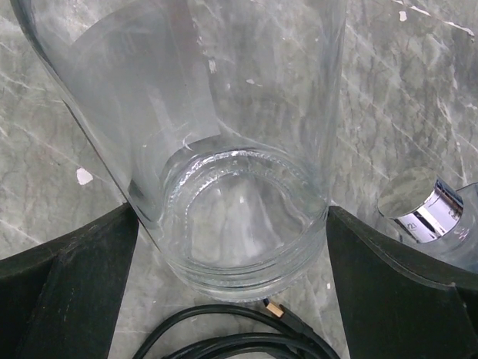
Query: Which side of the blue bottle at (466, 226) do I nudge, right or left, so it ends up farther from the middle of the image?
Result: Left
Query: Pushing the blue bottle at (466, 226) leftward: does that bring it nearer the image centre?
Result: Yes
